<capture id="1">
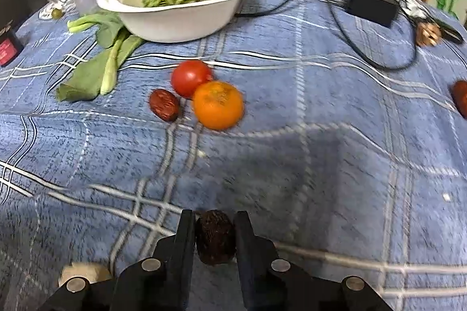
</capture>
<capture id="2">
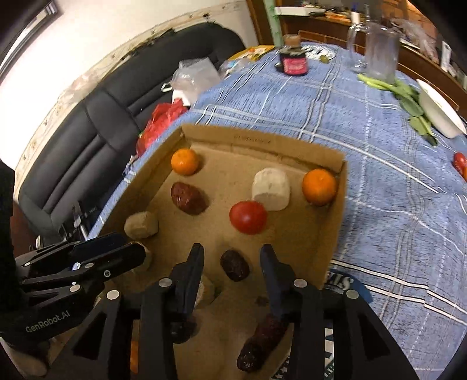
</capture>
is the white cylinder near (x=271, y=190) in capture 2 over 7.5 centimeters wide no
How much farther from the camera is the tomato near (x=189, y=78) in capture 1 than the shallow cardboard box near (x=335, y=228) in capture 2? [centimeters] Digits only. 4.6
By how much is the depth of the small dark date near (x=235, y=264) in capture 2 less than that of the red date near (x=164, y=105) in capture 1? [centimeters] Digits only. 2.6
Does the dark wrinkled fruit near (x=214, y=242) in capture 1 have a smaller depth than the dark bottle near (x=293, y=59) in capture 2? yes
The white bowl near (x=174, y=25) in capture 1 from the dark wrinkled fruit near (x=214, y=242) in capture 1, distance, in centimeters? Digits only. 16.9
